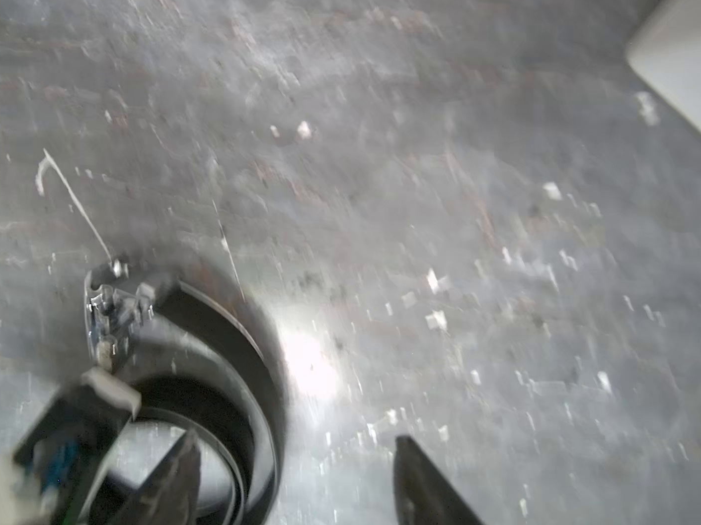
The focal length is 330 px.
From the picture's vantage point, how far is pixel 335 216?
0.633 feet

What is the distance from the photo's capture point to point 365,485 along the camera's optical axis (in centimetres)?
25.3

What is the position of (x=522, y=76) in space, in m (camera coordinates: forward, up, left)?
(0.179, 0.087, -0.083)

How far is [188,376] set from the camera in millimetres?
218

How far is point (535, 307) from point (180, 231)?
218mm

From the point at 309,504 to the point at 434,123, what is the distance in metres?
0.264

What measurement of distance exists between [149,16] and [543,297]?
260 mm

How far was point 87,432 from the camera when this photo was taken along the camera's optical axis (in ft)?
0.437

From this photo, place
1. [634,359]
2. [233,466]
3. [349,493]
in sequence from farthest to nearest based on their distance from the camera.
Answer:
[349,493] → [634,359] → [233,466]

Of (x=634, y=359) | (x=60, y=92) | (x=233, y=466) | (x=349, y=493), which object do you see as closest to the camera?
(x=60, y=92)

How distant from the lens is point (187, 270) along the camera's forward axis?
7.72 inches

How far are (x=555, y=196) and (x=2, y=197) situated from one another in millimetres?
322

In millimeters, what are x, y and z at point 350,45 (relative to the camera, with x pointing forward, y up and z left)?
(169, 102, 1)

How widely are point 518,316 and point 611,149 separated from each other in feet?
0.310

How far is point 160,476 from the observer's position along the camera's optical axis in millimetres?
63

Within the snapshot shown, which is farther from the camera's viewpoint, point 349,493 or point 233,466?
point 349,493

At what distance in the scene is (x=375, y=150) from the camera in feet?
0.604

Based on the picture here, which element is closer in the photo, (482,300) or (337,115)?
(337,115)

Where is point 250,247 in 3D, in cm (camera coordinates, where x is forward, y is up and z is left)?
(19.5, 0.8, 6.2)

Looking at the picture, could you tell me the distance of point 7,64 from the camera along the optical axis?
0.156 m

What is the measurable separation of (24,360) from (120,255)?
0.113 m

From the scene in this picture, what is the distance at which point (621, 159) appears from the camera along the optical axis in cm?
19.4

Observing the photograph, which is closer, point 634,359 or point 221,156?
point 221,156
